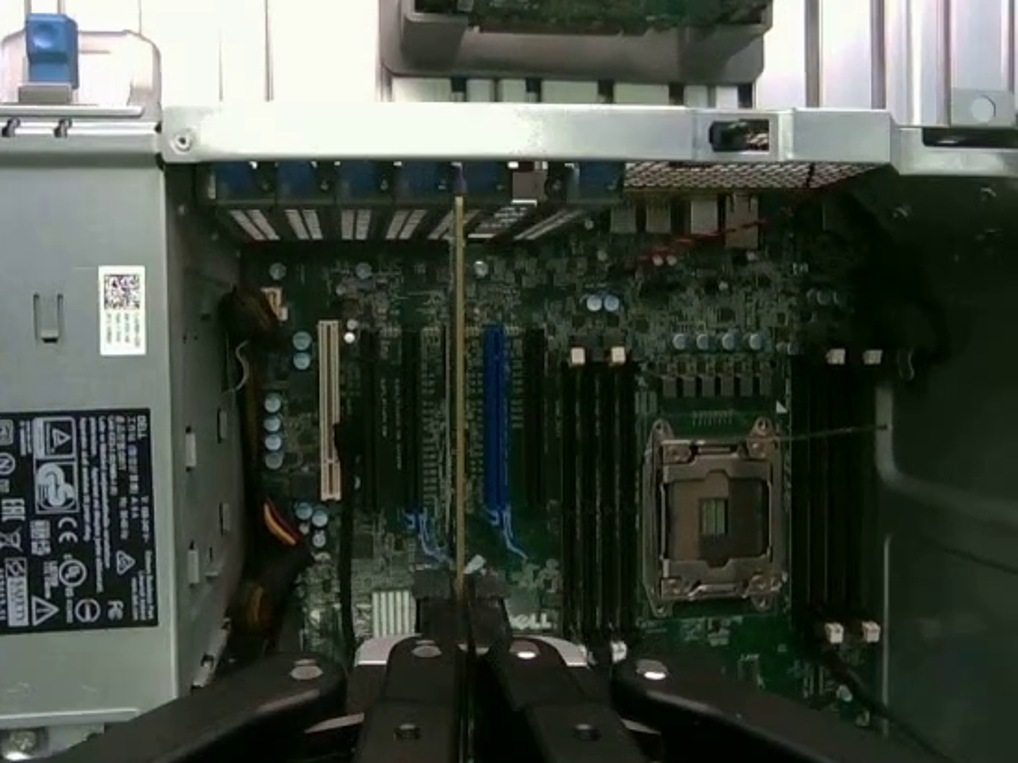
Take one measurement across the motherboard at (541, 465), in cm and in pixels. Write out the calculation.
Physical size ≈ 31.9 cm
Edge pixels: (262, 465), (872, 465)
Size in pixels = 872 − 262 = 610 px
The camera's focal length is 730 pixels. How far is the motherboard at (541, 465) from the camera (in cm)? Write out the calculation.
Depth = focal length × physical size ÷ size in pixels = 730 × 31.9 ÷ 610 = 38.2 cm
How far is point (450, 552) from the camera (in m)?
0.369
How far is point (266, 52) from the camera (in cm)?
37.3
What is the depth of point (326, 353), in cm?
34.6
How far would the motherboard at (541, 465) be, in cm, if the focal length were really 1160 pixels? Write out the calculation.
Depth = focal length × physical size ÷ size in pixels = 1160 × 31.9 ÷ 610 = 60.7 cm
